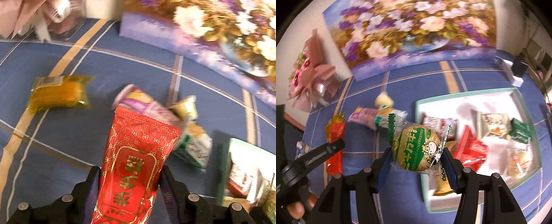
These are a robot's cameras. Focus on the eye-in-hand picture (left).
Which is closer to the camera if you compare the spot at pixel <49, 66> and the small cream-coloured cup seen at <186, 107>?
the small cream-coloured cup seen at <186, 107>

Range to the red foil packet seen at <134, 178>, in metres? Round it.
0.11 metres

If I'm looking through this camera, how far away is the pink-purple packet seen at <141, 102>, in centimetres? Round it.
21 centimetres

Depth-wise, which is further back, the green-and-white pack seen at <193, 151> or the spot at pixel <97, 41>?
the spot at pixel <97, 41>

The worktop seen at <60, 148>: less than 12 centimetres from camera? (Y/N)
N

